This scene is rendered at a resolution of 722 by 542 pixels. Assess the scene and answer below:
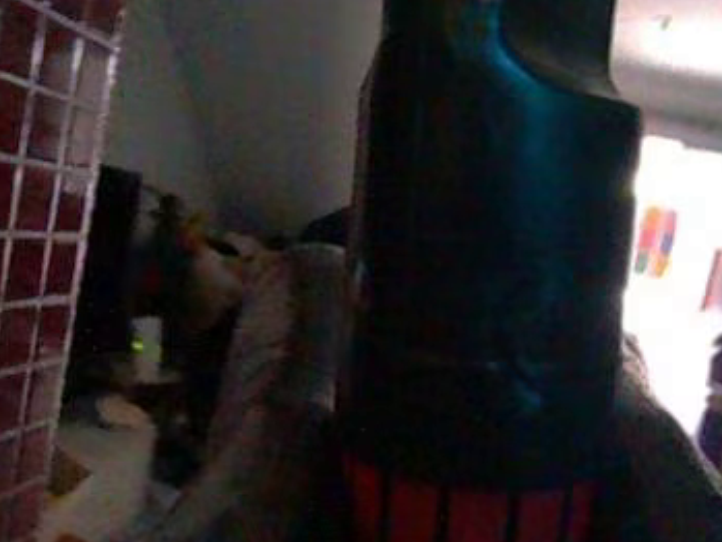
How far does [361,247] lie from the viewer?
0.06 metres

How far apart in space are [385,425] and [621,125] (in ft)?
0.09

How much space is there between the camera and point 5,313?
22.72 inches

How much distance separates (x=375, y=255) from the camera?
0.06 m

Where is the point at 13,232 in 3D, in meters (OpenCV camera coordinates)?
(-0.230, -0.025, 0.567)

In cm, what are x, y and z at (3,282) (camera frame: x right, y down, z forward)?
(-23.8, 0.8, 56.7)

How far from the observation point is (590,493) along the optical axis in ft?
0.20

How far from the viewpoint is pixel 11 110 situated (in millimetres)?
535

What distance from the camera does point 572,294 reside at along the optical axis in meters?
0.06

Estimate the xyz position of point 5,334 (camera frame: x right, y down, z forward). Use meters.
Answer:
(-0.244, 0.044, 0.583)

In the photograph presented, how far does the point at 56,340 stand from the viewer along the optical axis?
65.6 cm

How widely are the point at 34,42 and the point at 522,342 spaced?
21.52 inches

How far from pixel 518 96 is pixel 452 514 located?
2.9cm

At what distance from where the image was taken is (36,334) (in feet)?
2.04

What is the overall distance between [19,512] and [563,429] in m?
0.68

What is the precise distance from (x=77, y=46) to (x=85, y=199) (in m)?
0.12

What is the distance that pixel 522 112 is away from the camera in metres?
0.06

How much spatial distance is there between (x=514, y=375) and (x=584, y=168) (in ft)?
0.05
